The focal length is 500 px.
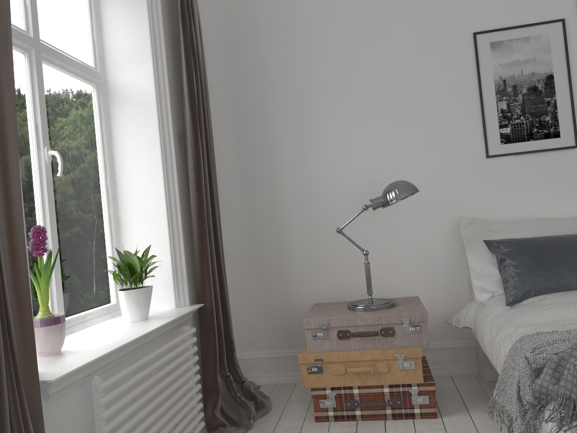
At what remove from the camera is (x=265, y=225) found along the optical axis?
11.3 feet

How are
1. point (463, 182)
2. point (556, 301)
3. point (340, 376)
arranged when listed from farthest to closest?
point (463, 182), point (340, 376), point (556, 301)

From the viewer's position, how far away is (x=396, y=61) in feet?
10.8

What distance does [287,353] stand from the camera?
3405mm

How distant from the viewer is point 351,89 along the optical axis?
3.34 metres

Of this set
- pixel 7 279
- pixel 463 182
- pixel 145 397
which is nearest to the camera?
pixel 7 279

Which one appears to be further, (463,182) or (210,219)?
(463,182)

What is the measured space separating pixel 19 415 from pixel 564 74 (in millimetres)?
3336

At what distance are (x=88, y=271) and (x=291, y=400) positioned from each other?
143 cm

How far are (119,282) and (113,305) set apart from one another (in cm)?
25

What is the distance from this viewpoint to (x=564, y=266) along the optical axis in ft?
8.26

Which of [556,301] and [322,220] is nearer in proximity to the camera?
[556,301]

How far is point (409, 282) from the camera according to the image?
3.28m

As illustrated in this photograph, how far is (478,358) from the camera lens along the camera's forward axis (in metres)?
3.13

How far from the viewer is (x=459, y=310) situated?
322cm

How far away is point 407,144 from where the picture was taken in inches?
129

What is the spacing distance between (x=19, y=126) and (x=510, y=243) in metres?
2.49

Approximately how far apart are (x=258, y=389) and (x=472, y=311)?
144 cm

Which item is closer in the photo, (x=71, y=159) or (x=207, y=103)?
(x=71, y=159)

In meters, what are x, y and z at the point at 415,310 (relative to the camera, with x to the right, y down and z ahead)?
(0.66, 0.49, 2.61)

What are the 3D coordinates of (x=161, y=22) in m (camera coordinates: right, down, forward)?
(-0.70, -1.08, 2.77)

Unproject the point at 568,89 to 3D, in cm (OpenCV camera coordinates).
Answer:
(174, -79, 311)

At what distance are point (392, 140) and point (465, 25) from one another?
867 millimetres
